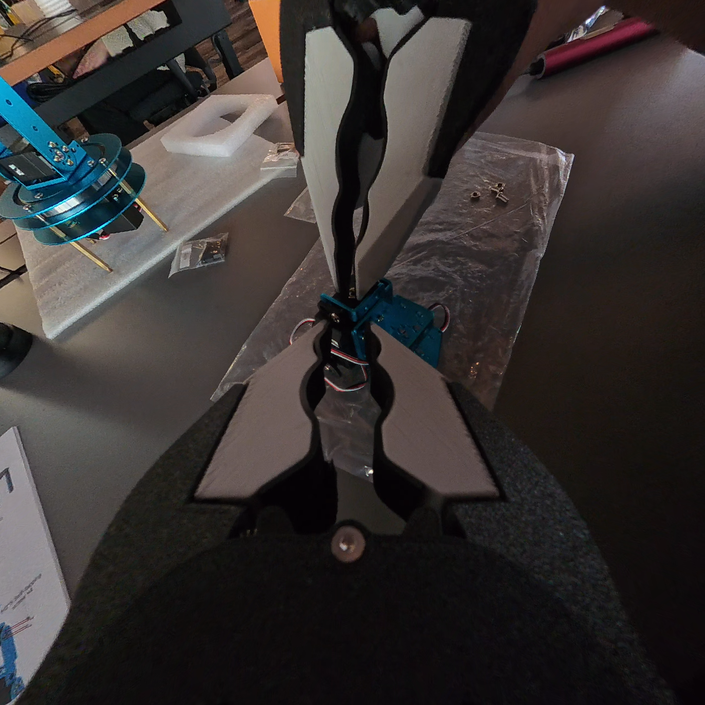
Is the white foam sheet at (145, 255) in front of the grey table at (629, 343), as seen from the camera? nope
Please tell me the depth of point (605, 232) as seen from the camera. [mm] about 204 mm
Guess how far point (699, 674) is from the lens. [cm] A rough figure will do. about 11 cm
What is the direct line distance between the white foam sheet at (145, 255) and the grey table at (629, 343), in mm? about 409 mm
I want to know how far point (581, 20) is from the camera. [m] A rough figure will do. about 0.13 m
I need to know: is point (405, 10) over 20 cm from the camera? nope
